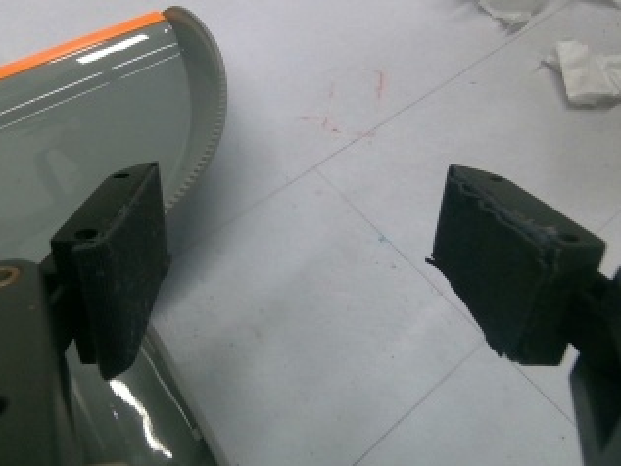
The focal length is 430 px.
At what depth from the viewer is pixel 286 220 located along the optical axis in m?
0.171

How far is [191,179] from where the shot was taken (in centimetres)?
14.0

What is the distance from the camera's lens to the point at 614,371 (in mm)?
69

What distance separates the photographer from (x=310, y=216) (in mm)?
172

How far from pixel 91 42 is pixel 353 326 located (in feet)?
0.625

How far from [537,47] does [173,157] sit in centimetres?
19.4

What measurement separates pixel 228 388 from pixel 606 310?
0.107 metres

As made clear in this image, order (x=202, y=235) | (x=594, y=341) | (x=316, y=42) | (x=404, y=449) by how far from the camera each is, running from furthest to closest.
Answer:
(x=316, y=42) → (x=202, y=235) → (x=404, y=449) → (x=594, y=341)

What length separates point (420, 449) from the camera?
0.134 meters

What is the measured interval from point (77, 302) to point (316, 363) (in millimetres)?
87

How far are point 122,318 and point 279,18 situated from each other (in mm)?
203

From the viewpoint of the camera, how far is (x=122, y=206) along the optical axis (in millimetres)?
84

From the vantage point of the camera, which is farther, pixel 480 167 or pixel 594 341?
pixel 480 167

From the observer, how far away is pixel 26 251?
15.5 cm

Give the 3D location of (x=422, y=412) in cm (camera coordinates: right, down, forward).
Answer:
(3.5, 5.8, 13.9)

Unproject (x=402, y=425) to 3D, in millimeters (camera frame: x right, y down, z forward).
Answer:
(29, 61, 137)

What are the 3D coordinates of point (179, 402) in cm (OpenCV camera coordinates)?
(-4.2, 5.4, 13.3)

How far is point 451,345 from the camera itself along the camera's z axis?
15.0cm

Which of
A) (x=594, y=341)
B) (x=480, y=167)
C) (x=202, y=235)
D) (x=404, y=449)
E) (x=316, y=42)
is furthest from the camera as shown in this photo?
(x=316, y=42)

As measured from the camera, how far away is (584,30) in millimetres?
237

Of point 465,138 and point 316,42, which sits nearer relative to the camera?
point 465,138

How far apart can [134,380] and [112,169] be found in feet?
0.298

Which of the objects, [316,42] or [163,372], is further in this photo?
[316,42]
